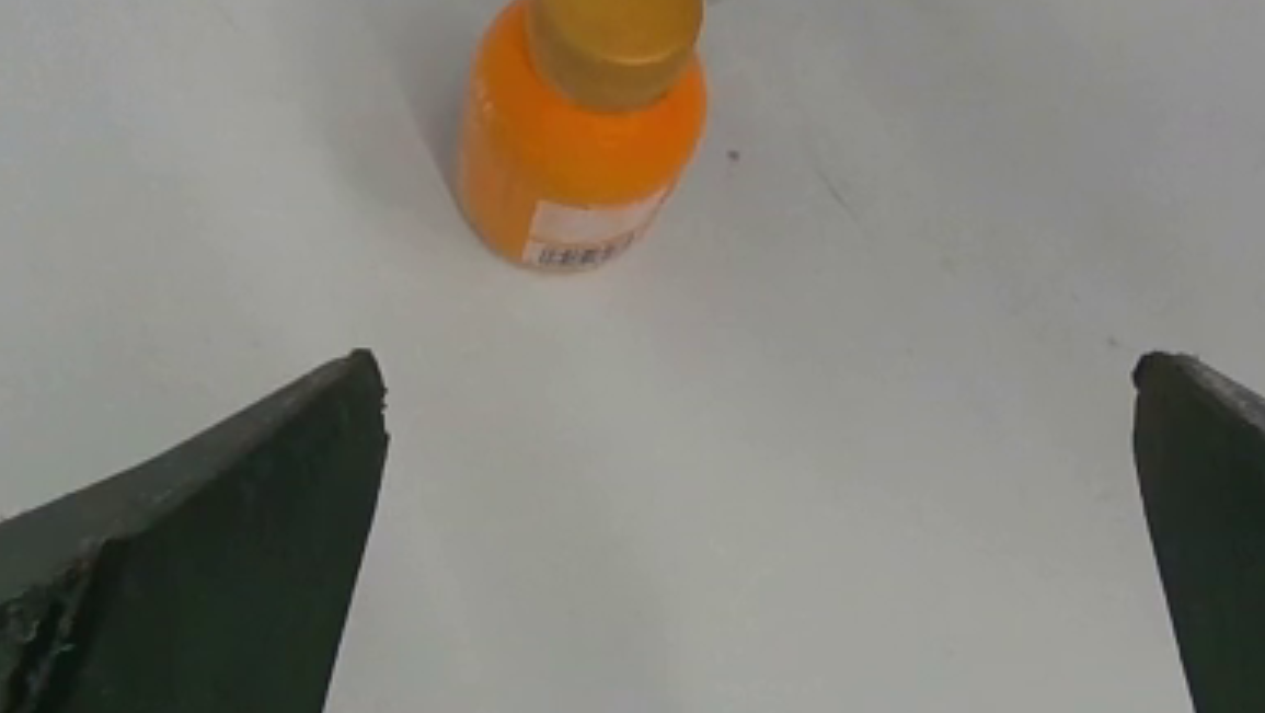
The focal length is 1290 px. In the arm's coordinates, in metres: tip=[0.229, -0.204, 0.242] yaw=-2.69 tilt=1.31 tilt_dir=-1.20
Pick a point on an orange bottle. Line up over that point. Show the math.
Orange bottle: at (586, 93)
Spot straight below the gripper: (529, 622)
Error right in the picture: about -0.006 m, ignoring height (the point only appears right of the landing spot because of the viewpoint)
Error up in the picture: about 0.111 m
Picture right, in the arm's axes = (cos(yaw), sin(yaw)) = (cos(-2.69), sin(-2.69)) = (-0.900, -0.436)
Picture up, in the arm's axes = (-sin(yaw), cos(yaw)) = (0.436, -0.900)
Move = error right * picture right + error up * picture up = -0.006 * (-0.900, -0.436) + 0.111 * (0.436, -0.900) = (0.054, -0.097) m
Target = tip + move = (0.229, -0.204) + (0.054, -0.097) = (0.283, -0.301) m
Length of the move = sqrt(0.054^2 + (-0.097)^2) = 0.111 m
Lined up to begin with (within 0.02 m)? 0.111 >= 0.02, so no
